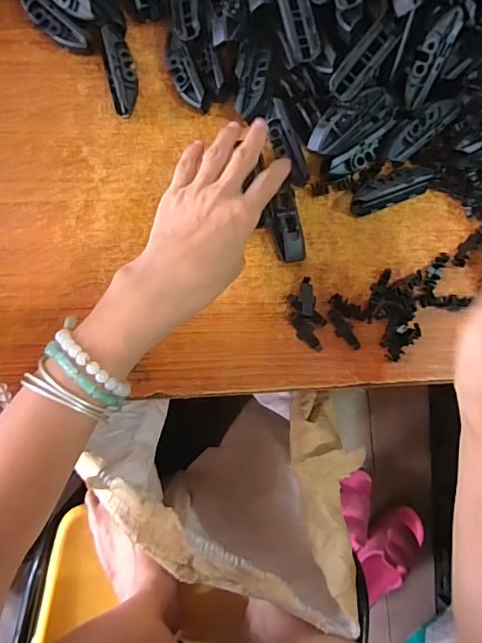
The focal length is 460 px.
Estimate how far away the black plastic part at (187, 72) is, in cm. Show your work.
Edge pixels: (169, 32), (202, 113)
Physical size ≈ 7.0 cm
Size in pixels = √((202 - 169)² + (113 - 32)²) = 87 px
Depth = focal length · physical size / size in pixels = 460 · 7.0 / 87 = 37.0 cm
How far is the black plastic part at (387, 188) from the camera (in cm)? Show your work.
Edge pixels: (350, 206), (434, 172)
Physical size ≈ 7.2 cm
Size in pixels = √((434 - 350)² + (206 - 172)²) = 91 px
Depth = focal length · physical size / size in pixels = 460 · 7.2 / 91 = 36.4 cm
